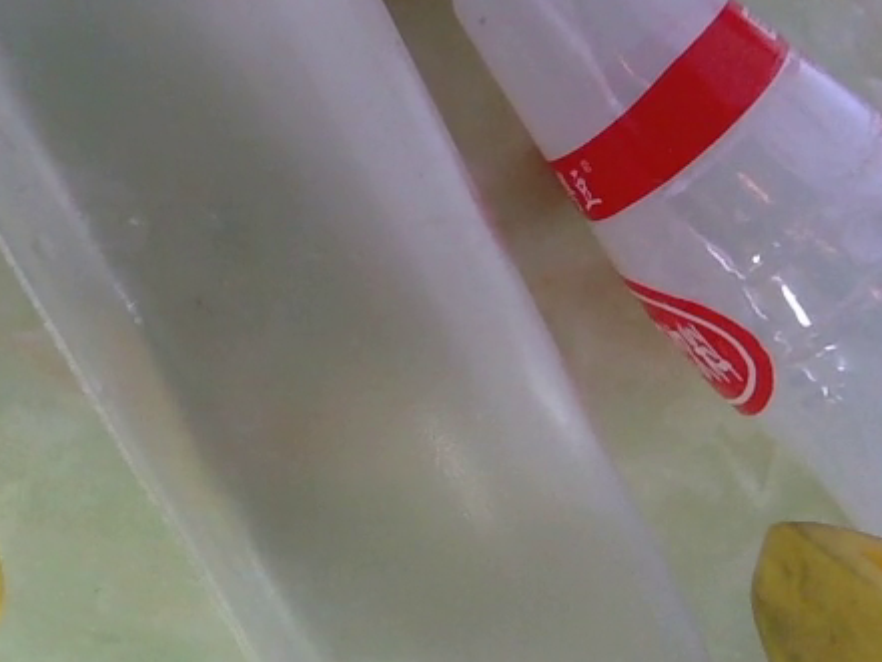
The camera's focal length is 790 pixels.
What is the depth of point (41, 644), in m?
0.13
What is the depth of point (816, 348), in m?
0.14
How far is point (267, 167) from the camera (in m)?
0.09
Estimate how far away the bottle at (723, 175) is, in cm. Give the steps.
Actual span ~ 4.9 cm
Endpoints: (620, 270), (828, 79)
Span in the image = sqrt((828 - 620)**2 + (270 - 79)**2) = 282 px
Depth = focal length * actual span / span in the image = 790 * 4.9 / 282 = 13.7 cm
